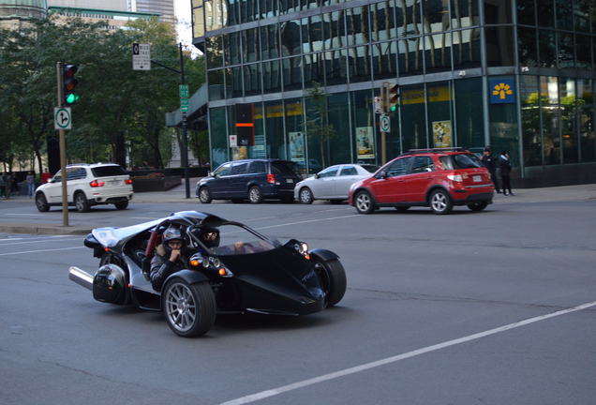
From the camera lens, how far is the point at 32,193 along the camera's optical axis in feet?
179

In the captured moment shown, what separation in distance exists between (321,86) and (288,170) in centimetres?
1016

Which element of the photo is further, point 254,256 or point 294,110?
point 294,110

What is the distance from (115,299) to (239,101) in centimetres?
3710

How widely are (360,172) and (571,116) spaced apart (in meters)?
13.9

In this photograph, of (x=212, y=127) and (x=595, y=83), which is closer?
(x=595, y=83)

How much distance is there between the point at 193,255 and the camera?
8477 mm

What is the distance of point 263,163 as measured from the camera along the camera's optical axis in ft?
107

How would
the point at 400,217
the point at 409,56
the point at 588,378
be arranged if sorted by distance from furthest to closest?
the point at 409,56 → the point at 400,217 → the point at 588,378

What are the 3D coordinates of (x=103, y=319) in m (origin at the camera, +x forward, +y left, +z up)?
(9.33, 2.20, -1.32)

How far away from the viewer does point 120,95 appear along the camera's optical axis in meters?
51.8

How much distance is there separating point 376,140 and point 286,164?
7799 millimetres

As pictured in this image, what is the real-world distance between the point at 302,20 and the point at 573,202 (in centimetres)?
2152

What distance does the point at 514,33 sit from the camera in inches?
1375

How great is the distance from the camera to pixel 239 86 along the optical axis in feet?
152

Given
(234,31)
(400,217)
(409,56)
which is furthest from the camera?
(234,31)

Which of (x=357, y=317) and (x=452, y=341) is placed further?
(x=357, y=317)

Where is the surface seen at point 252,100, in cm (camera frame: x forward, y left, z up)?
(4528, 250, 559)

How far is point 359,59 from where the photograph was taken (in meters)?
39.9

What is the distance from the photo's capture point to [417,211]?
79.1ft

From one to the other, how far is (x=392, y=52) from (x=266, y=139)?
372 inches

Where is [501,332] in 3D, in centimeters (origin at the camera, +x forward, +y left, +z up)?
(766, -189, -121)

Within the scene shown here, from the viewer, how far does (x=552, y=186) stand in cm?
3559
